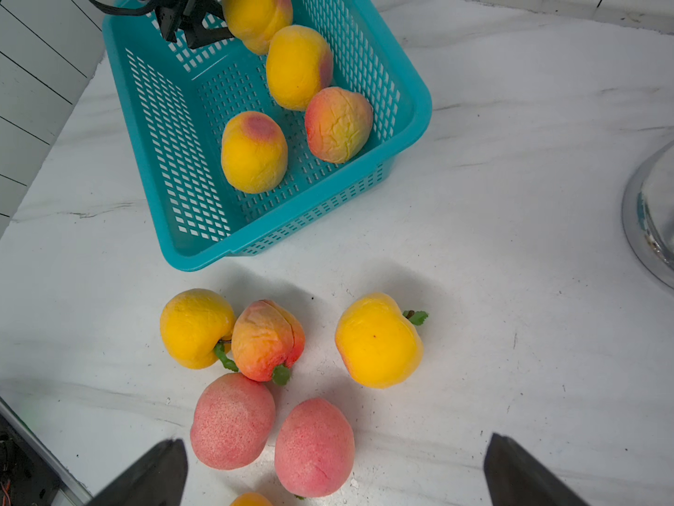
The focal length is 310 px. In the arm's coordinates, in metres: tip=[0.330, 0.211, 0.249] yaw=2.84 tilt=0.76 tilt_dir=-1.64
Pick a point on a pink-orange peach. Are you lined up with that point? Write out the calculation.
Pink-orange peach: at (314, 441)
Where the gripper would land if lowered straight down: (384, 399)
Gap right in the image ≈ -0.053 m
Gap up in the image ≈ -0.027 m
Image right, in the arm's axes = (cos(yaw), sin(yaw)) = (cos(2.84), sin(2.84)) = (-0.955, 0.297)
Image up, in the arm's axes = (-sin(yaw), cos(yaw)) = (-0.297, -0.955)
Move = gap right × image right + gap up × image up = -0.053 × (-0.955, 0.297) + (-0.027) × (-0.297, -0.955) = (0.059, 0.010) m
Target = tip + move = (0.330, 0.211) + (0.059, 0.010) = (0.389, 0.221) m
Distance to move = √(0.059² + 0.010²) = 0.060 m
Lined up (within 0.02 m)? 0.060 ≥ 0.02, so no
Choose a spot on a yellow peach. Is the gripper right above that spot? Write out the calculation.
Yellow peach: at (299, 57)
Where the gripper would land if lowered straight down: (384, 399)
Gap right in the image ≈ -0.072 m
Gap up in the image ≈ 0.326 m
Image right, in the arm's axes = (cos(yaw), sin(yaw)) = (cos(2.84), sin(2.84)) = (-0.955, 0.297)
Image up, in the arm's axes = (-sin(yaw), cos(yaw)) = (-0.297, -0.955)
Move = gap right × image right + gap up × image up = -0.072 × (-0.955, 0.297) + 0.326 × (-0.297, -0.955) = (-0.028, -0.333) m
Target = tip + move = (0.330, 0.211) + (-0.028, -0.333) = (0.302, -0.122) m
Distance to move = √((-0.028)² + (-0.333)²) = 0.334 m
Lined up (within 0.02 m)? 0.334 ≥ 0.02, so no
